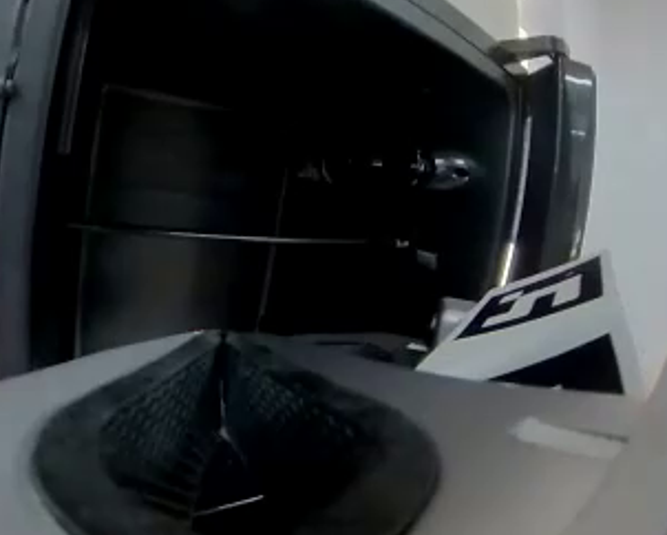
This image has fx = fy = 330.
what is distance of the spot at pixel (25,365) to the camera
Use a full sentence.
In camera coordinates, the spot at pixel (25,365) has a depth of 0.092 meters.
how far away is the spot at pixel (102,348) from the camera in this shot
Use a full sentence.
The camera's distance to the spot at pixel (102,348) comes out to 0.396 meters.
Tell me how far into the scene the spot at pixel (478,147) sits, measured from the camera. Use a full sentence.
From the lens, the spot at pixel (478,147) is about 0.282 meters away.
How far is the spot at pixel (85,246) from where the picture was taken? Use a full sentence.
By my estimate, the spot at pixel (85,246) is 0.335 meters from the camera.
